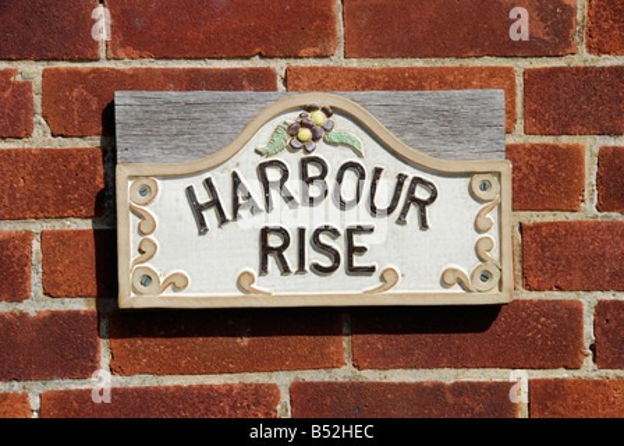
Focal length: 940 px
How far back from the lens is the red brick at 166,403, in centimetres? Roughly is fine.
86 centimetres
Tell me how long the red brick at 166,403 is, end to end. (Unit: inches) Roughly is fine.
8 inches
